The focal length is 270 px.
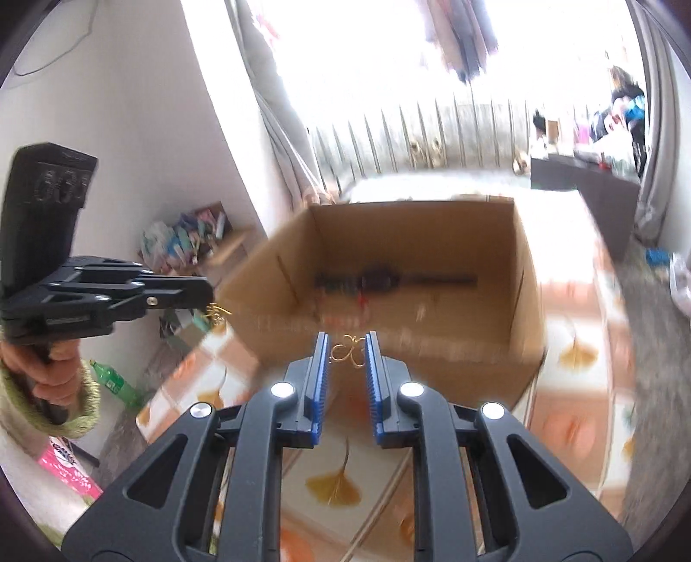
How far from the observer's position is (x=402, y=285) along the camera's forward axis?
1.141 feet

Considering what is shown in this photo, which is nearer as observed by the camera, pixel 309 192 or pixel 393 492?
pixel 393 492

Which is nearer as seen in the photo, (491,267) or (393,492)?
(393,492)

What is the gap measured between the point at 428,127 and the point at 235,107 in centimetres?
147.9

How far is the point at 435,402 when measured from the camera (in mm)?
69

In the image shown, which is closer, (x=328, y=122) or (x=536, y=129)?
(x=536, y=129)

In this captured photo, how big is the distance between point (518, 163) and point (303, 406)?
2147 millimetres

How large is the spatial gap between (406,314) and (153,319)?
4.071 ft

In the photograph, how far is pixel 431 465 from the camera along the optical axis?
47 millimetres

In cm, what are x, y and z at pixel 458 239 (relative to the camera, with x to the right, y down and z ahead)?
(14.1, -4.6, 31.6)

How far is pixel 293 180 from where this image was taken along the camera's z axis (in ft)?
3.852

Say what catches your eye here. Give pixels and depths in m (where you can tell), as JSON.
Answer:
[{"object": "green bottle", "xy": [115, 382]}, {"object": "open cardboard box", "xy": [524, 276], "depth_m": 0.200}, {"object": "looped gold wire ornament", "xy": [349, 351]}]

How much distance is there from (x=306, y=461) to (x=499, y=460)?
208 millimetres

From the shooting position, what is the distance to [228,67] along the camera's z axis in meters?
0.755

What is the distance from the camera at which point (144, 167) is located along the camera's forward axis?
0.909m

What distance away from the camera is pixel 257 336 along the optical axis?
25.3 cm

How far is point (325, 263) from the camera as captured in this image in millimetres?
432

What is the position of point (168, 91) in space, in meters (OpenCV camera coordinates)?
(-0.720, -0.736, 0.678)
